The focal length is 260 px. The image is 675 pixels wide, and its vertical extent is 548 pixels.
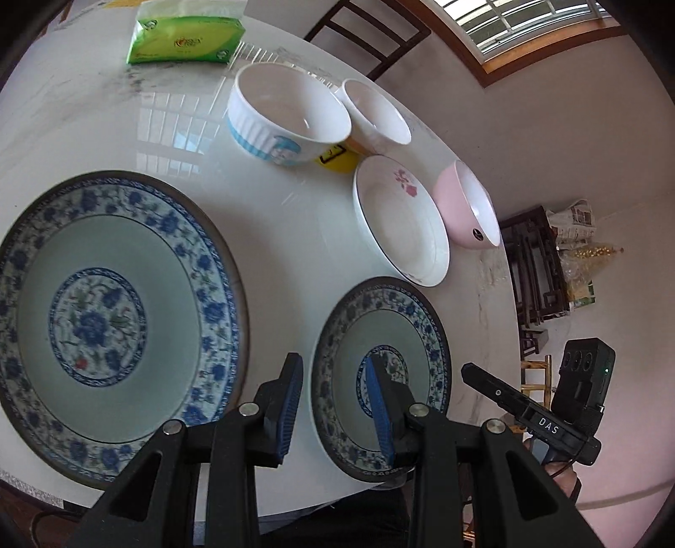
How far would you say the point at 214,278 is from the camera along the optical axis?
0.15 meters

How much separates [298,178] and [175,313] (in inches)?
6.65

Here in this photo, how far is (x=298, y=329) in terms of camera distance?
19.8cm

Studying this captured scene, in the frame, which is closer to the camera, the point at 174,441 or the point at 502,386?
the point at 174,441

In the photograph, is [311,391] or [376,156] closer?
[311,391]

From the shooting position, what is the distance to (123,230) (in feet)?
0.41

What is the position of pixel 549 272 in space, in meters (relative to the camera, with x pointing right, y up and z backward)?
(1.843, 0.159, -1.632)

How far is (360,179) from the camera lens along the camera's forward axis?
0.26m

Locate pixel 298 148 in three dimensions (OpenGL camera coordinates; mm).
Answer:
(-27, 109, -174)

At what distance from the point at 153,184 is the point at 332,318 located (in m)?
0.16

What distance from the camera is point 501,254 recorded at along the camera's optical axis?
646 millimetres

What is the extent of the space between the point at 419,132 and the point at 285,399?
607 mm

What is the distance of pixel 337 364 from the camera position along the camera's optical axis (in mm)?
202

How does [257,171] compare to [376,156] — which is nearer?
[257,171]

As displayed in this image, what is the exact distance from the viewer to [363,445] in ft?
0.65

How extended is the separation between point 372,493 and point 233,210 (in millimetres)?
343

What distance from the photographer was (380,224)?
0.957 feet

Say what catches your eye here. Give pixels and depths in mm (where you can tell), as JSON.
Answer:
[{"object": "round white table", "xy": [274, 236], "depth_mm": 203}, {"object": "pink bowl", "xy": [468, 207], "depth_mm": 291}, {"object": "small white bowl", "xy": [376, 112], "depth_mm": 293}, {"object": "blue band", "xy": [287, 114]}]
